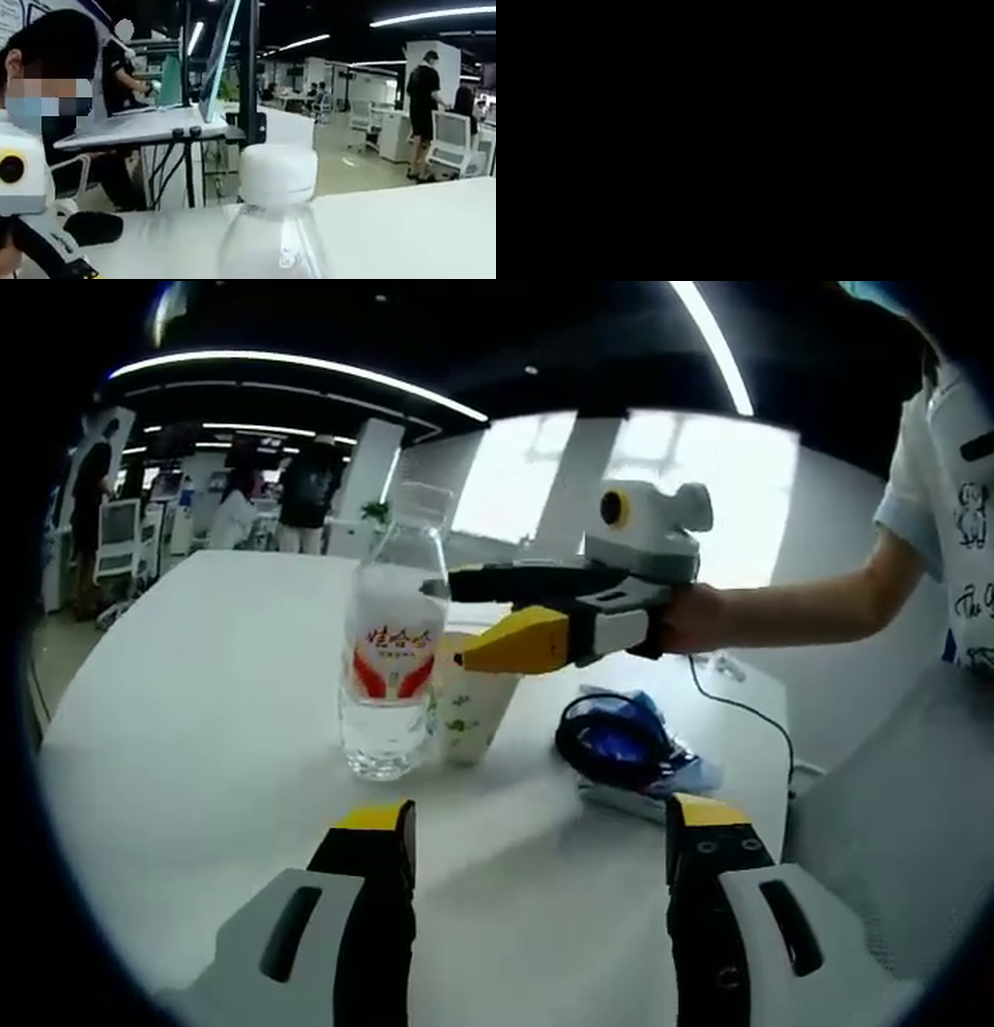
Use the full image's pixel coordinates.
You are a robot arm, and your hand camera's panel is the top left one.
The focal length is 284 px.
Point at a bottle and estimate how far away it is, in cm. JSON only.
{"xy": [274, 274], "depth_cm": 12.0}
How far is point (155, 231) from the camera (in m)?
0.39
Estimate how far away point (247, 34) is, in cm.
50.2
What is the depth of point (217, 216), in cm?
44.9
